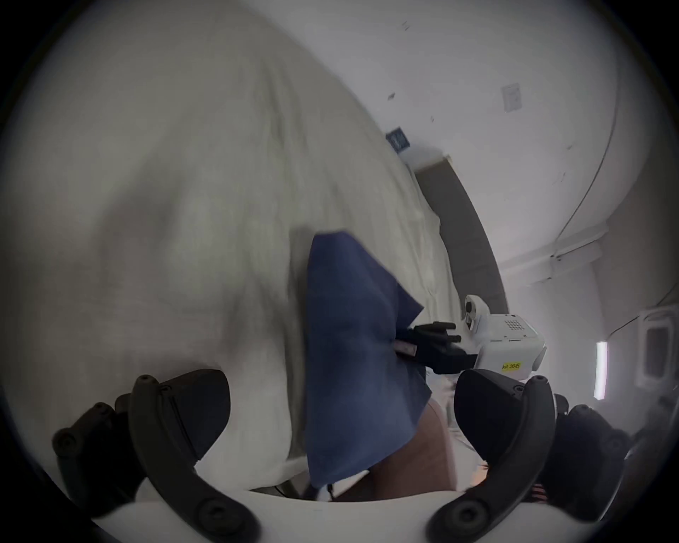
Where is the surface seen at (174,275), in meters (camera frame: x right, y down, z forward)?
(-0.081, 0.002, 0.077)

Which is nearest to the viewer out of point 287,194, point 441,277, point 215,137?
point 215,137

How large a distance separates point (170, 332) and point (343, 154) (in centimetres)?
33.6

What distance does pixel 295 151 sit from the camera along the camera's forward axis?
19.1 centimetres

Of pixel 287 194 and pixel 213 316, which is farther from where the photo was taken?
pixel 287 194

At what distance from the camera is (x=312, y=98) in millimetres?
274

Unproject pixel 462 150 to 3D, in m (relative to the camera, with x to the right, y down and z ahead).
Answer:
(0.905, -0.905, 1.139)

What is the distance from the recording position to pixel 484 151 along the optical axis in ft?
3.654

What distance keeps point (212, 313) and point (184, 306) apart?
0.016 m

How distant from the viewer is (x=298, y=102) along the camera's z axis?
226 mm

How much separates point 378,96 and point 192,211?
3.888 ft

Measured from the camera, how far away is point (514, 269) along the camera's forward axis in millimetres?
3626

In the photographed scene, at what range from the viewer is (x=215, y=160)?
11.0 cm

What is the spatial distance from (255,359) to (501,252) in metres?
4.622

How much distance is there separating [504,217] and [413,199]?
228.3 cm

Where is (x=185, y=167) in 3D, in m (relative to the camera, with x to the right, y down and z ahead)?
(-0.096, -0.065, 0.090)

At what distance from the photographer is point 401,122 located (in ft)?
3.157

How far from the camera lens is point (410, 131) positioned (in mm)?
1025

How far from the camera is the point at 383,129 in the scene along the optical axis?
39.84 inches

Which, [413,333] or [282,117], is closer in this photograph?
[282,117]

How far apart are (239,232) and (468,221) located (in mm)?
1204

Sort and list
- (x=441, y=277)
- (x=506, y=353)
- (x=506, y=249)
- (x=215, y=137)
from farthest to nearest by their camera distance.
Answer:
(x=506, y=249)
(x=441, y=277)
(x=506, y=353)
(x=215, y=137)

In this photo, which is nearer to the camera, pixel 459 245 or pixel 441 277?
pixel 441 277
